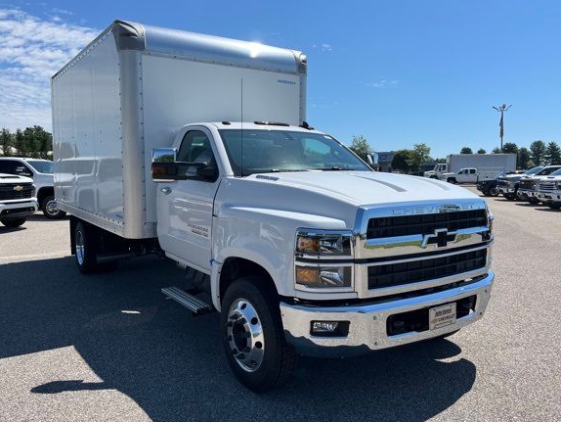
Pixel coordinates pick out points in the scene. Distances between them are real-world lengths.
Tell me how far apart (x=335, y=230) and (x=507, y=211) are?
19.0 meters

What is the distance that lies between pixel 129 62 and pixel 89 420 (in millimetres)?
3649

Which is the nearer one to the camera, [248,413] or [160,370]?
[248,413]

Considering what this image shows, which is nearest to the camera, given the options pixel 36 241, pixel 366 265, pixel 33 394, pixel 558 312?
pixel 366 265

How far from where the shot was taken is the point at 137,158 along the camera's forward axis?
5389 mm

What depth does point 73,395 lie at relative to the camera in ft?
12.1

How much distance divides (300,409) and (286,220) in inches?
53.6

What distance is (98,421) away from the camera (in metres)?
3.31

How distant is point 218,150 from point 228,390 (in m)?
2.11

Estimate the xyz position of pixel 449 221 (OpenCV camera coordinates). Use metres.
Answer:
(1.24, 0.08, 3.58)

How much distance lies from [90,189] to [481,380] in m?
5.52

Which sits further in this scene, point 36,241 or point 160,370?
point 36,241

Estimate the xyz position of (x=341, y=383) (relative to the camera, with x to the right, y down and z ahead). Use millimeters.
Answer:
(490, 1381, 3890)

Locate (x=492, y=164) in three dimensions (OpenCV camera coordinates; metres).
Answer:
(19.93, -4.33, 45.75)

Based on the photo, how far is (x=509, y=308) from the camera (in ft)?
19.1

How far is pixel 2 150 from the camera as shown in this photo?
49.7 meters

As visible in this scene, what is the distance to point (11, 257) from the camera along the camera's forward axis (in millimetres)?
9319

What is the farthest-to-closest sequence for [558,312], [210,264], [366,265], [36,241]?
[36,241], [558,312], [210,264], [366,265]

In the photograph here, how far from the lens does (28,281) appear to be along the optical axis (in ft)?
24.1

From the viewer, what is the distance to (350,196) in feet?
11.0

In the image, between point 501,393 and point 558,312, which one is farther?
point 558,312

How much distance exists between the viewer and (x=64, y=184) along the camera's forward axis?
8470 millimetres

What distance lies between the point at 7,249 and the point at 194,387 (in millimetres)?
8472
